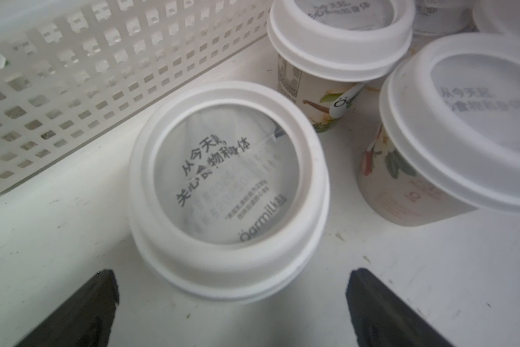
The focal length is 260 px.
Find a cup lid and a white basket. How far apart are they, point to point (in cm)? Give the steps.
Cup lid: pixel (343, 9), depth: about 13.8 cm
White basket: pixel (104, 39), depth: about 12.0 cm
Offset across the image: about 12.2 cm
Depth offset = 13.8 - 12.0 = 1.8 cm
Total distance = sqrt(offset across the image^2 + depth offset^2) = sqrt(12.2^2 + 1.8^2) = 12.3 cm
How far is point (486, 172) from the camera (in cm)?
8.1
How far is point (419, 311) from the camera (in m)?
0.124
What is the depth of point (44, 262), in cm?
14.2
